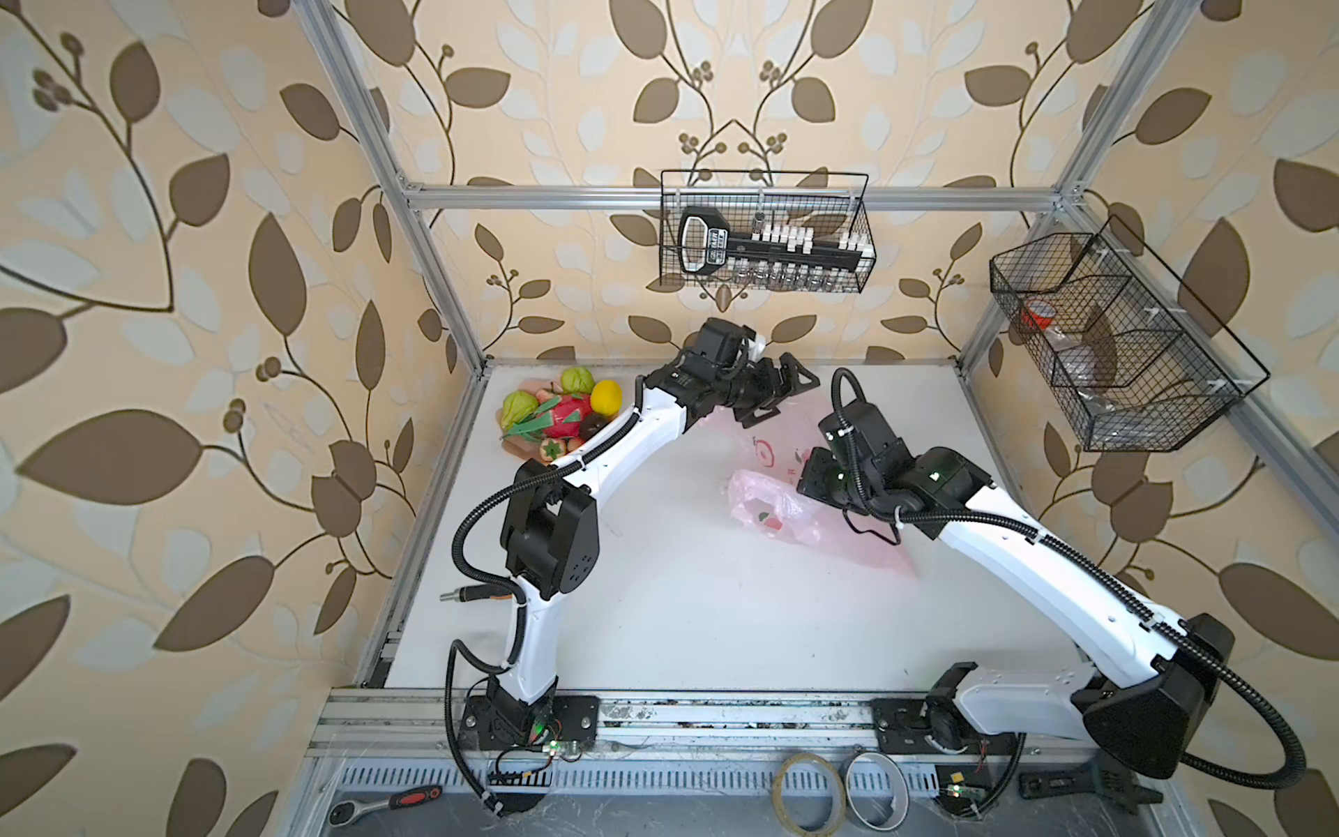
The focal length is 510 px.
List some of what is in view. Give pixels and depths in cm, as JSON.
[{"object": "green fruit", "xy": [517, 404], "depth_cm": 103.9}, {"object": "red handled ratchet wrench", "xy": [342, 813], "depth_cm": 68.3}, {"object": "black adjustable wrench", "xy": [1111, 781], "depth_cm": 70.1}, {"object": "red capped plastic bottle", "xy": [1041, 317], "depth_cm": 82.0}, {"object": "black socket tool set", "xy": [777, 252], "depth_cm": 84.5}]
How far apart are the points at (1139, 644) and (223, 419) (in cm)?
94.0
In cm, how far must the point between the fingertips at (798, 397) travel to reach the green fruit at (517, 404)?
56.2
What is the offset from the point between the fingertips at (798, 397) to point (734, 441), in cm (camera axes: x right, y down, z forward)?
-9.0, 8.0, 15.7
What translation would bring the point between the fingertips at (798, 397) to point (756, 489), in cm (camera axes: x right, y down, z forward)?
-8.6, 13.0, -13.7
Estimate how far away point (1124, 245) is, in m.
0.808
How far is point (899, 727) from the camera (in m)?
0.746
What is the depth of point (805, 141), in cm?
86.6
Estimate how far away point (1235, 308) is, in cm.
64.7
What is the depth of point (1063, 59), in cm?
77.6
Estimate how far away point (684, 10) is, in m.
0.736
